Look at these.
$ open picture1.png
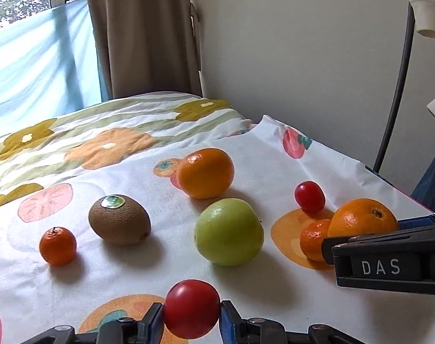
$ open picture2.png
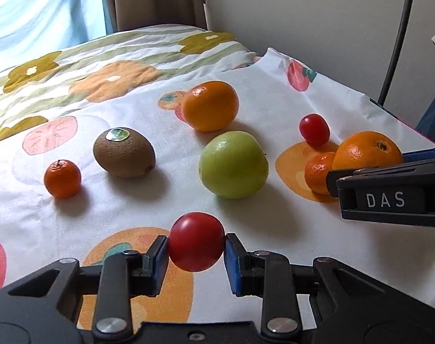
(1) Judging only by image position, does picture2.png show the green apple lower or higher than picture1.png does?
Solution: Higher
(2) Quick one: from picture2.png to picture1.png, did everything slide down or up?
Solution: Down
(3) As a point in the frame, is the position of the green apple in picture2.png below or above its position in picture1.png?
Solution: Above
